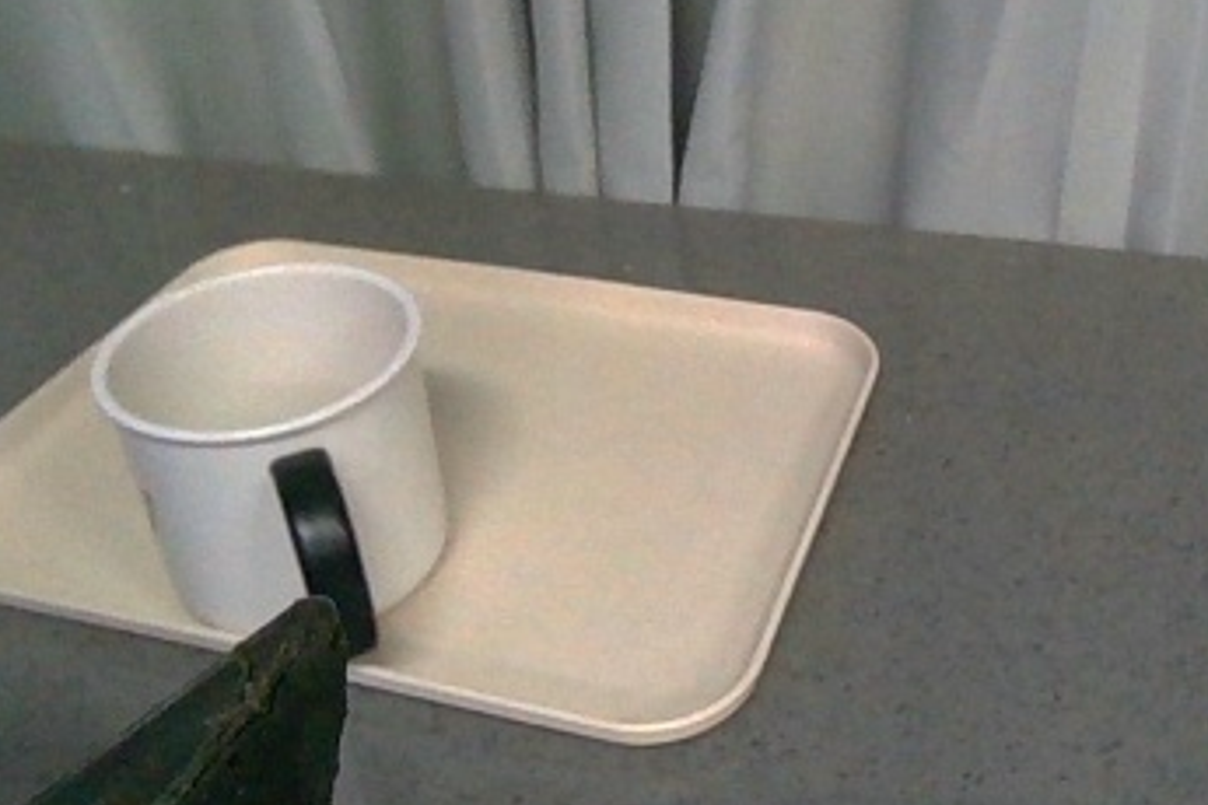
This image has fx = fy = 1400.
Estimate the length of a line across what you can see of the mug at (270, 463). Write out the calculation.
Real span ≈ 8.1 cm
Endpoints: (136, 481), (431, 442)
Apparent span = √((431 - 136)² + (481 - 442)²) = 298 px
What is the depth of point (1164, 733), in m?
0.40
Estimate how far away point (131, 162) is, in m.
0.73
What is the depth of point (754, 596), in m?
0.44
